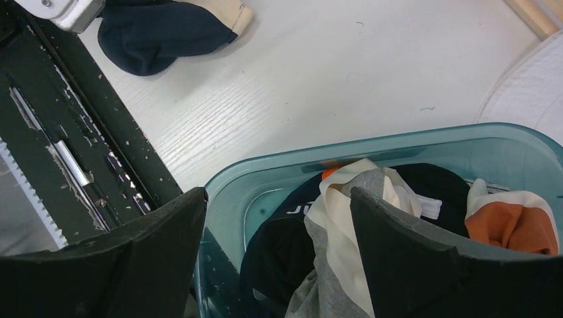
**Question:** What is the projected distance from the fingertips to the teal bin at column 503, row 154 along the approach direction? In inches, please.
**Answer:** 3.8 inches.

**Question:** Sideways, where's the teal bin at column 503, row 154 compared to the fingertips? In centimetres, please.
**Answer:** Right: 21.8 centimetres.

